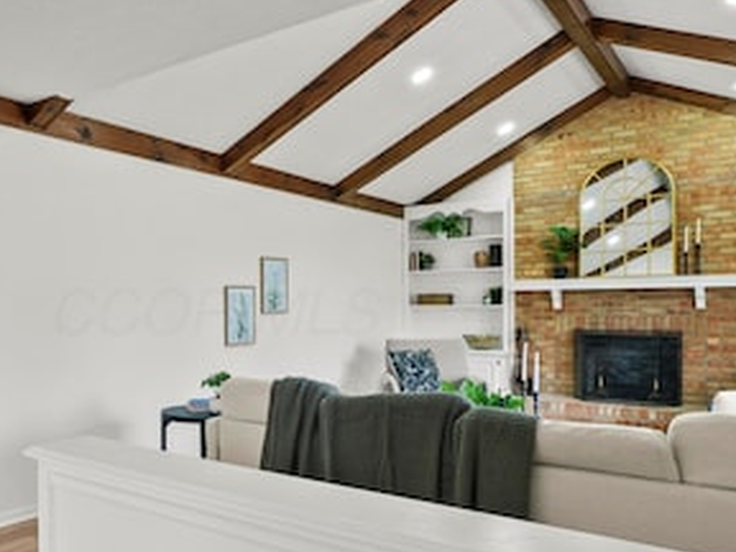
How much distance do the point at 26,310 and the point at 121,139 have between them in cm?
136

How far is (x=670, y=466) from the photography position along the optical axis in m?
2.20

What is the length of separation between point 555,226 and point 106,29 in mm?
5776

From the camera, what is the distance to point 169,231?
4992 mm

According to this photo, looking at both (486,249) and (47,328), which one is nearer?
(47,328)

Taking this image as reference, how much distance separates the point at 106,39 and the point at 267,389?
1.61 m

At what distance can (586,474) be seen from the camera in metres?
2.27

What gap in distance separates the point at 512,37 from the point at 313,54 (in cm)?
166

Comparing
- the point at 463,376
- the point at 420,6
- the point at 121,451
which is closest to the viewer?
the point at 121,451

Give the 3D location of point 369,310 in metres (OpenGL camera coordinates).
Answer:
(-0.04, -0.36, -7.55)

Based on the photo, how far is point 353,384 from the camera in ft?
23.5

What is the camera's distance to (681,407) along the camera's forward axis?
703 centimetres

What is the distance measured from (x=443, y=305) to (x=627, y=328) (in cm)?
177

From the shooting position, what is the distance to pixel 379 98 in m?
5.73

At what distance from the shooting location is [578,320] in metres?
7.57

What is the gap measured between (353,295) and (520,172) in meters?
2.16

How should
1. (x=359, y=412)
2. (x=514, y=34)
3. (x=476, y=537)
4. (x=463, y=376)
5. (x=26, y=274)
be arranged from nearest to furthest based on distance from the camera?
(x=476, y=537)
(x=359, y=412)
(x=26, y=274)
(x=514, y=34)
(x=463, y=376)

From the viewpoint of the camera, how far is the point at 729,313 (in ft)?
23.1

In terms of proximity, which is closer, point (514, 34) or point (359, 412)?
point (359, 412)

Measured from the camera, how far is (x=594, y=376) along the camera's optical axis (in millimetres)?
7455

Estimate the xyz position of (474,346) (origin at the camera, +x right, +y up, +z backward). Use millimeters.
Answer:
(1029, -742, -7819)

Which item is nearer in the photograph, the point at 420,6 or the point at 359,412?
the point at 359,412

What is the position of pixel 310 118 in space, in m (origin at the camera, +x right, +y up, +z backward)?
(-0.48, 1.20, -5.60)
